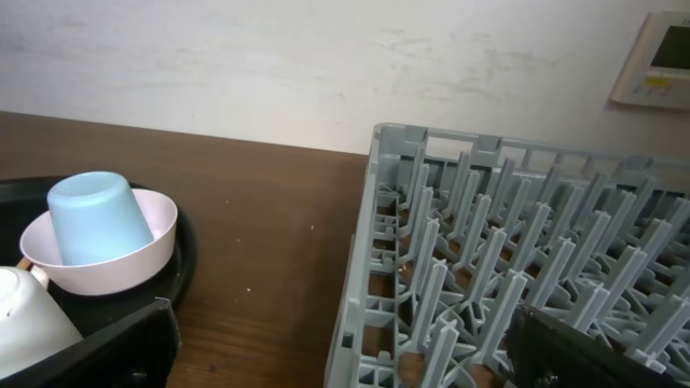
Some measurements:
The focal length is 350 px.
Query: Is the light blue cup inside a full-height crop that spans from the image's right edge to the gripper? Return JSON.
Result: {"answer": "no"}
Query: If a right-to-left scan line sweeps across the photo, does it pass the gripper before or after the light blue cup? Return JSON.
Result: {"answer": "before"}
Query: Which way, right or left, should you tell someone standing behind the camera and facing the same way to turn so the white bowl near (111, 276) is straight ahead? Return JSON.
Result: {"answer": "left"}
